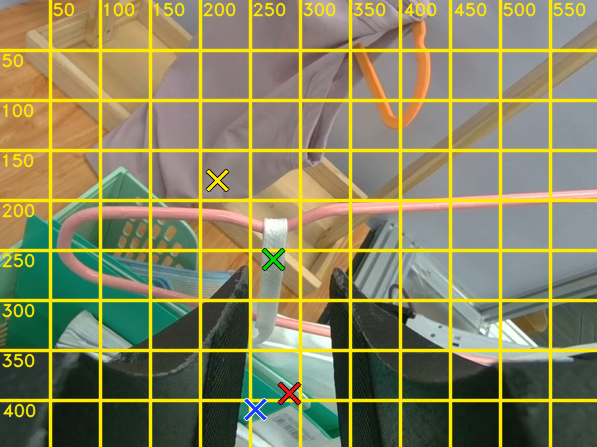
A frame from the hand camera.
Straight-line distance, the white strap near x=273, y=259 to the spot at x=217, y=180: 0.42 m.
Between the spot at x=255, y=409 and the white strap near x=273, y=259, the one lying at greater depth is the spot at x=255, y=409.
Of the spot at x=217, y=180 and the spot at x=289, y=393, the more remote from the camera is the spot at x=217, y=180.
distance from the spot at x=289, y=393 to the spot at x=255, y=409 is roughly 0.04 m
